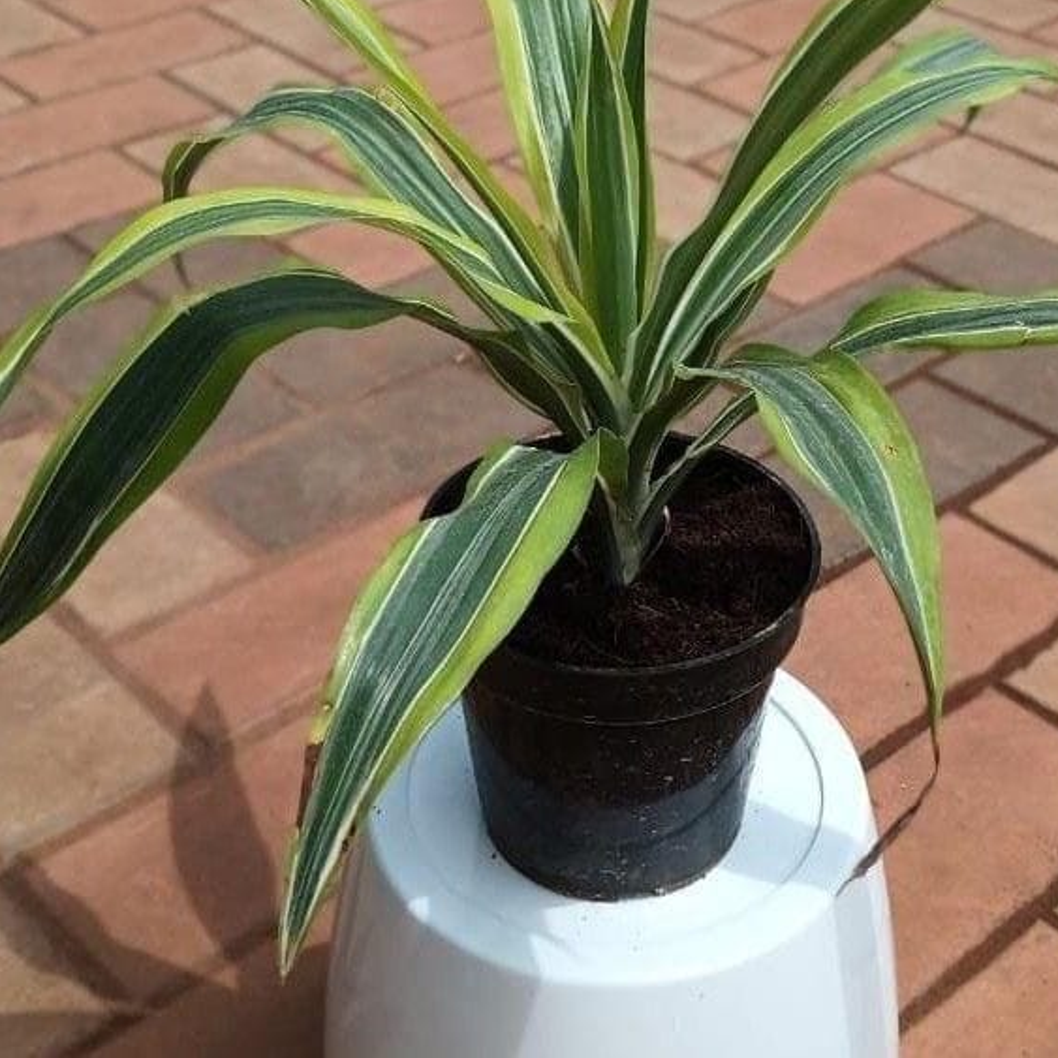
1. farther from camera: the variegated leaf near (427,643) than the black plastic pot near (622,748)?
no
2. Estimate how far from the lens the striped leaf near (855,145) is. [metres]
1.001 metres
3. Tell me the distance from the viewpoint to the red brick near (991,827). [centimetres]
132.2 centimetres
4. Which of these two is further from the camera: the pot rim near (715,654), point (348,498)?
point (348,498)
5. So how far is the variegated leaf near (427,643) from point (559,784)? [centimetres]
16.7 centimetres
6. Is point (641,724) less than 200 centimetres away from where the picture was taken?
yes
